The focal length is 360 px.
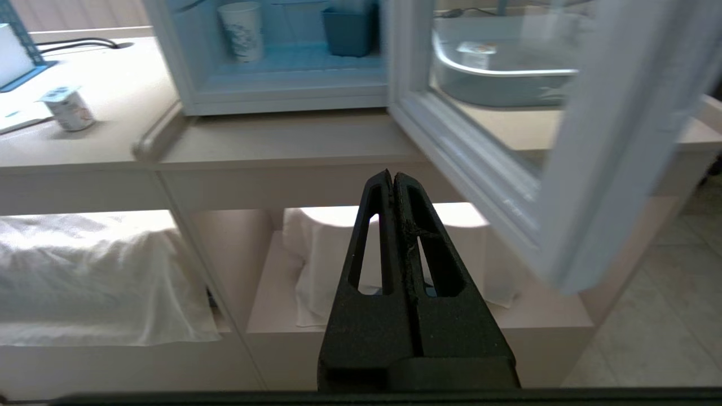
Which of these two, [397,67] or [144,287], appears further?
[144,287]

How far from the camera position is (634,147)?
0.22m

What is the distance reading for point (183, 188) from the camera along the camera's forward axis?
57.3 cm

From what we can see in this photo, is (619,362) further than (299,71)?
Yes

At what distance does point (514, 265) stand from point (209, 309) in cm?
72.1

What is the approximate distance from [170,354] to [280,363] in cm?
27.1

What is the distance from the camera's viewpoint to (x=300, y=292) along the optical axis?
0.91 m

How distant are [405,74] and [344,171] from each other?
6.30 inches

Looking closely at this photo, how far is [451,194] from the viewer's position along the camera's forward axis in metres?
0.58

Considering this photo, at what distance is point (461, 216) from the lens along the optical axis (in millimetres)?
764

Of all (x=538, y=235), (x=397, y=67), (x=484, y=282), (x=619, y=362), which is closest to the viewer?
(x=538, y=235)

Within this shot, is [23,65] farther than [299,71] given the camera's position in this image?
Yes

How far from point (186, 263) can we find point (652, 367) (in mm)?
1405

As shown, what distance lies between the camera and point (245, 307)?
874 millimetres

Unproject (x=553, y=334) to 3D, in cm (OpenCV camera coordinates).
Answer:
(45.1, 30.7, 86.2)

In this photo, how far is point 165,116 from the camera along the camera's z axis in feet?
1.94

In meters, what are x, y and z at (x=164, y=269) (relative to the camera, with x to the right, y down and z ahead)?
(-0.449, 0.147, 0.836)

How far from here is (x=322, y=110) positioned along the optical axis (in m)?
0.62

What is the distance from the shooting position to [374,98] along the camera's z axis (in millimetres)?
596

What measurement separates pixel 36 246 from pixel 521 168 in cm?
107.4

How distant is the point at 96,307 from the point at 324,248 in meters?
0.59

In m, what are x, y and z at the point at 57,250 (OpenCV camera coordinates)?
(-0.718, 0.107, 0.866)

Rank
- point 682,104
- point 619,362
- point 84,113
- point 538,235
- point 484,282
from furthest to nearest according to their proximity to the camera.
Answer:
point 619,362
point 484,282
point 84,113
point 538,235
point 682,104
